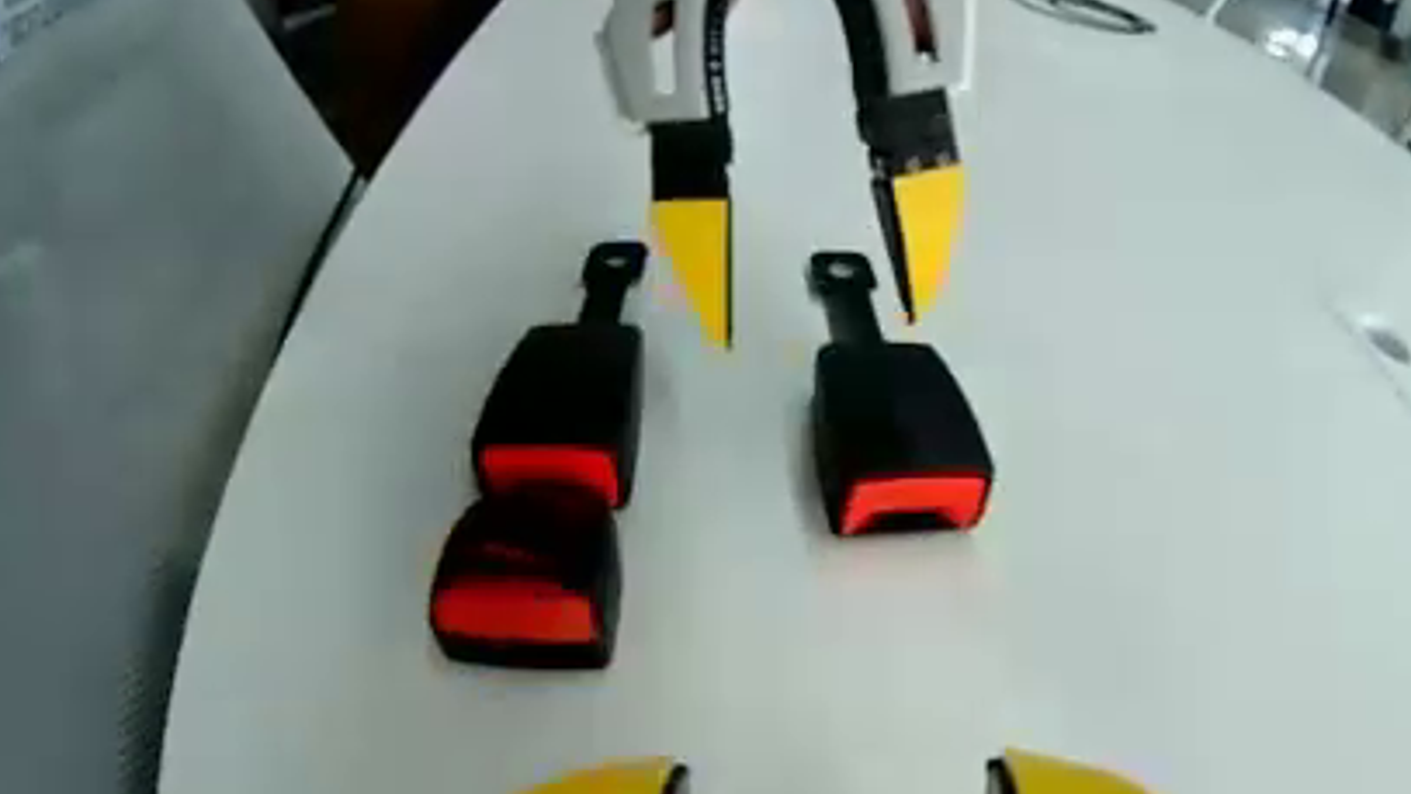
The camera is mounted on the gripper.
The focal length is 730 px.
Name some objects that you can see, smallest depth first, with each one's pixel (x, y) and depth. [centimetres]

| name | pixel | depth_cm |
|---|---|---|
| black seat belt buckle | [528, 577] | 17.6 |
| black seat belt buckle | [563, 407] | 21.8 |
| black seat belt buckle | [899, 445] | 21.9 |

